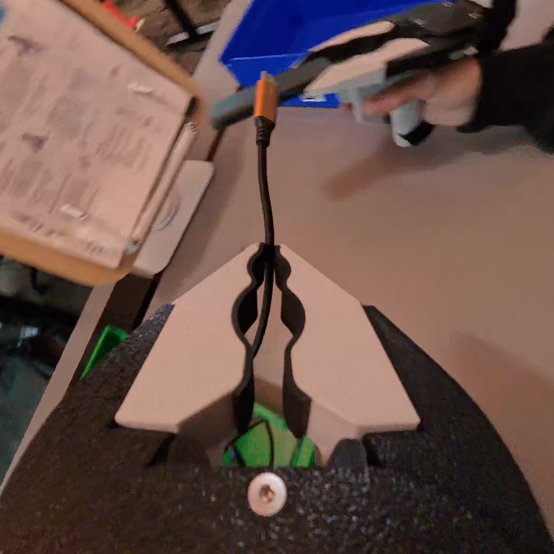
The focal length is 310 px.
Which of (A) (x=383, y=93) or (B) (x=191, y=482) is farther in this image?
(A) (x=383, y=93)

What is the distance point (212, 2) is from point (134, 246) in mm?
2834

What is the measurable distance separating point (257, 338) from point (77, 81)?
44.4 centimetres

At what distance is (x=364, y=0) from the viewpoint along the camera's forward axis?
512 mm

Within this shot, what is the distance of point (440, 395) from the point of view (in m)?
0.07

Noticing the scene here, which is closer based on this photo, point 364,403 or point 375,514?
point 375,514

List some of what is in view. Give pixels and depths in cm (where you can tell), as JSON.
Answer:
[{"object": "grey table", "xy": [461, 270], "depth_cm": 33.0}, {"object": "hub", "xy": [231, 111], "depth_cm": 28.7}, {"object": "thin black usb cable", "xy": [266, 189]}]

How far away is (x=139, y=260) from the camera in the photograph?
0.57 metres

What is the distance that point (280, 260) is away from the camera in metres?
0.12

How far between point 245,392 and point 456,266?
1.081ft

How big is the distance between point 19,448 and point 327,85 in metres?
0.76

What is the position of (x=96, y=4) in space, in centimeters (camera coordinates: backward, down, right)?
(-40.9, -35.6, -23.8)

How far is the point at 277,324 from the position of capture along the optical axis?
40.5 cm

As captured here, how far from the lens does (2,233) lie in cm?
36.7

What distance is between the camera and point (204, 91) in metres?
0.67

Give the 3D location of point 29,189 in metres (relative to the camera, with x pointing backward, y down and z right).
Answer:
(-0.378, -0.106, -0.305)

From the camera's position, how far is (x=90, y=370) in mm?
74

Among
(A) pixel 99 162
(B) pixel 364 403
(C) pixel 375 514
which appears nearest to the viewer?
(C) pixel 375 514
